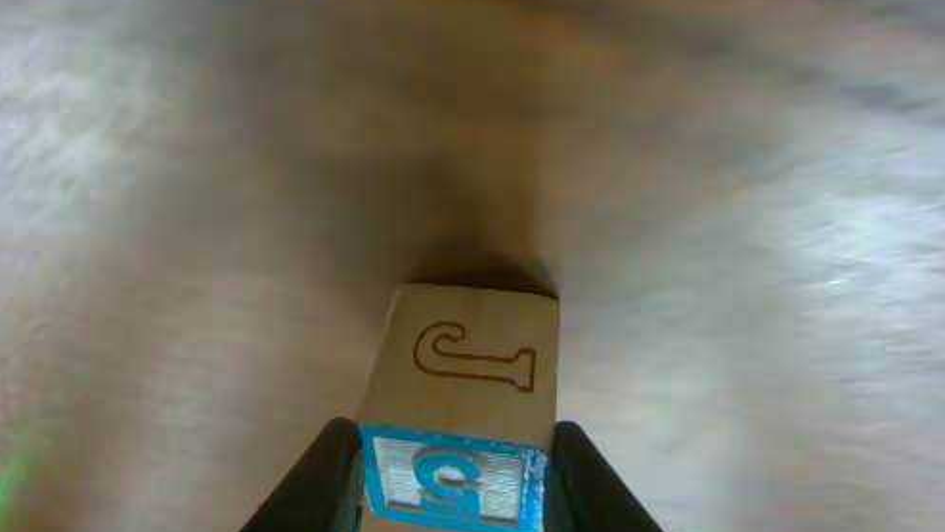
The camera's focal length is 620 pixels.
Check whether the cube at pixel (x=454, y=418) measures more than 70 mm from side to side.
no
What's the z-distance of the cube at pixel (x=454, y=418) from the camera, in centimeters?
approximately 9.1 cm
